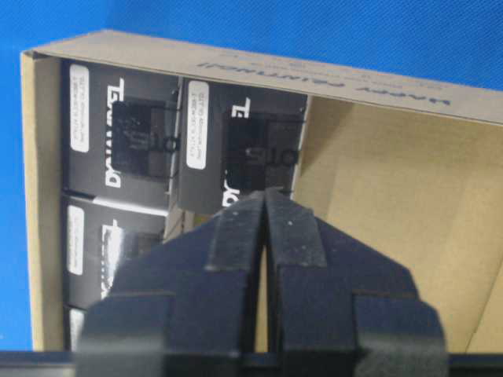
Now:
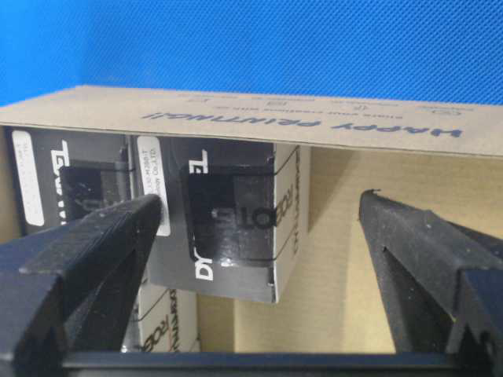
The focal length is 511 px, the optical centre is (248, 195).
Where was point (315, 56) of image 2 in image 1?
[326, 29]
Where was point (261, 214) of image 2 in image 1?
[287, 154]
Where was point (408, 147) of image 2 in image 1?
[418, 108]
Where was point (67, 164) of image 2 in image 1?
[121, 99]
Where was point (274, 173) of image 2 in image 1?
[303, 121]
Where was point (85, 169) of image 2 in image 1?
[137, 105]
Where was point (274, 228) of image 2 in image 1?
[296, 166]
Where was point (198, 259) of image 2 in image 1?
[227, 190]
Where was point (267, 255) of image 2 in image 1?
[287, 188]
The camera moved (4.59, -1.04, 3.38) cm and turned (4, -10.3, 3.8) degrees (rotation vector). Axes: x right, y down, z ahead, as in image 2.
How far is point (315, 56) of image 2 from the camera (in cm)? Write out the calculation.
Match in image 1: (326, 29)
Lens distortion: small
With the camera's turn undone = (326, 29) rotated by (-4, 10.3, -3.8) degrees = (410, 54)
Shift in x = 410 − 315 = 95 px
Pixels from centre = 410 − 248 = 162 px
Depth = (focal length × move right − pixels from centre × move ahead) ÷ shift = (511 × 4.59 − 162 × 3.38) ÷ 95 = (2345.49 − 547.56) ÷ 95 = 1797.93 ÷ 95 = 18.9 cm
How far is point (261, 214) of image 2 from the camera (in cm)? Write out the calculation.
Match in image 1: (287, 154)
Lens distortion: small
With the camera's turn undone = (287, 154) rotated by (-4, 10.3, -3.8) degrees = (380, 183)
Shift in x = 380 − 261 = 119 px
Pixels from centre = 380 − 248 = 132 px
Depth = (focal length × move right − pixels from centre × move ahead) ÷ shift = (511 × 4.59 − 132 × 3.38) ÷ 119 = (2345.49 − 446.16) ÷ 119 = 1899.33 ÷ 119 = 16.0 cm
